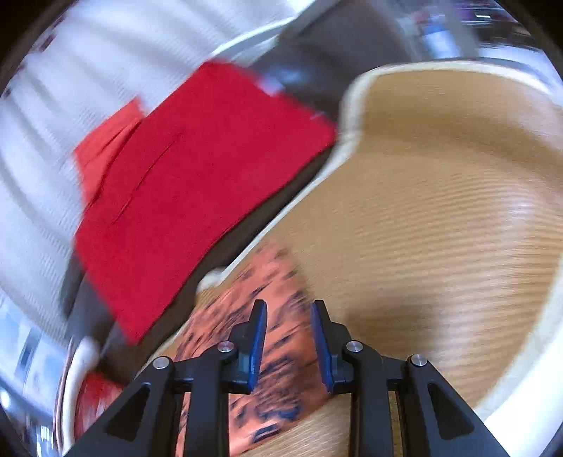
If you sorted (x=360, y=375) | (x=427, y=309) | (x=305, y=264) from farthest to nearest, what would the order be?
(x=305, y=264)
(x=427, y=309)
(x=360, y=375)

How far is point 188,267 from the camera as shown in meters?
0.52

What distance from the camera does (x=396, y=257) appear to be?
0.23 meters

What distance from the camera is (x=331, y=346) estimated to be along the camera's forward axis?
80 millimetres

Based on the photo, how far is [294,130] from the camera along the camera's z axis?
0.51 metres

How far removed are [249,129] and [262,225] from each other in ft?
0.87

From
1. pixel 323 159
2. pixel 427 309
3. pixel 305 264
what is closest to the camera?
pixel 427 309

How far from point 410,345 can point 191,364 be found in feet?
0.61

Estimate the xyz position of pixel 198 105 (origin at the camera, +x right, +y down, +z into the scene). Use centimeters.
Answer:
(-24.4, -41.2, 51.2)

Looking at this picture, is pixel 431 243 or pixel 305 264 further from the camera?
pixel 305 264

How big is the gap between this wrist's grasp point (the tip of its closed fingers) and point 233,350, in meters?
0.06

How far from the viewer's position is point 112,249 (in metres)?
0.53

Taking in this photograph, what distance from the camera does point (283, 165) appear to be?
1.673 ft

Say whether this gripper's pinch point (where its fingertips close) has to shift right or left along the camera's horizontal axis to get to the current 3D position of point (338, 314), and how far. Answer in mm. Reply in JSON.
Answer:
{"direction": "right", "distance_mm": 66}

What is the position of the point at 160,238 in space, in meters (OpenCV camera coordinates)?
(-0.327, -0.014, 0.523)

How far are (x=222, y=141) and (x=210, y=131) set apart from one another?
5.3cm

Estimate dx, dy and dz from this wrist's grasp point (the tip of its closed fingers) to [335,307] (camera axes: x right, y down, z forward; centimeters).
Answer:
(6.4, 4.0, 11.4)

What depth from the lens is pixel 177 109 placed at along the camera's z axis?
512 millimetres

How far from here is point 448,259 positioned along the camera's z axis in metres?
0.18

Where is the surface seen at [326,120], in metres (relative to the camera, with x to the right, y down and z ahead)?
(0.127, -0.338, 0.514)

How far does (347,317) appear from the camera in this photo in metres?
0.23

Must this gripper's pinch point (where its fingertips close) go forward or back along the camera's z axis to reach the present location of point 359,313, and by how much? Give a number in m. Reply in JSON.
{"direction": "forward", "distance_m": 0.089}

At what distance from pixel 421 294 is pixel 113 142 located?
919 millimetres

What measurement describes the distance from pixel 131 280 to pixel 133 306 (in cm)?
8.0

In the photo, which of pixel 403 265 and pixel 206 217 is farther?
pixel 206 217

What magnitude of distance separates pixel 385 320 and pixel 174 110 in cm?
72.7

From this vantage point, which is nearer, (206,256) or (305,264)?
(305,264)
